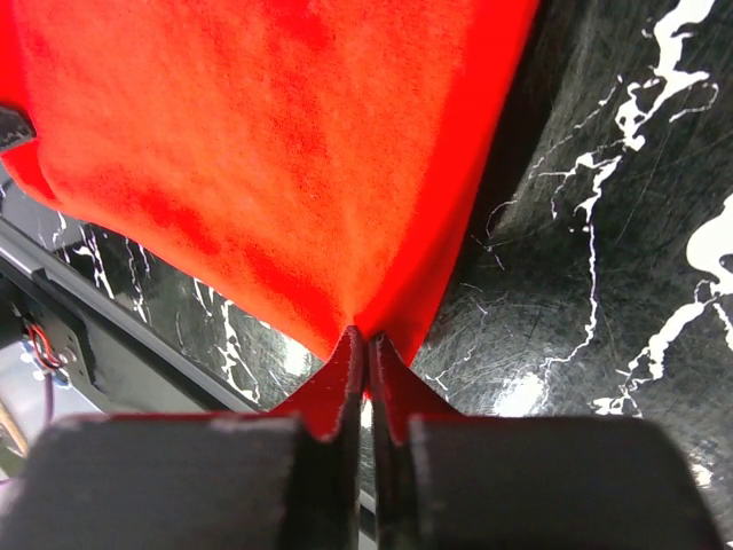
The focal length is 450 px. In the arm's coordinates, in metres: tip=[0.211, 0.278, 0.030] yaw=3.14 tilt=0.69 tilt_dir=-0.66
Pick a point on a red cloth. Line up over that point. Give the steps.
Red cloth: at (291, 148)
Going straight down, the gripper lands at: (394, 313)
Error right in the picture ≈ -0.037 m
Error up in the picture ≈ 0.056 m
Picture right, in the arm's axes = (cos(yaw), sin(yaw)) = (cos(3.14), sin(3.14)) = (-1.000, 0.002)
Picture up, in the arm's axes = (-sin(yaw), cos(yaw)) = (-0.002, -1.000)
Move = error right * picture right + error up * picture up = -0.037 * (-1.000, 0.002) + 0.056 * (-0.002, -1.000) = (0.037, -0.056) m
Target = tip + move = (0.211, 0.278) + (0.037, -0.056) = (0.248, 0.222) m
Distance to move = sqrt(0.037^2 + (-0.056)^2) = 0.067 m
Lined up before the move (within 0.02 m)? 0.067 >= 0.02, so no
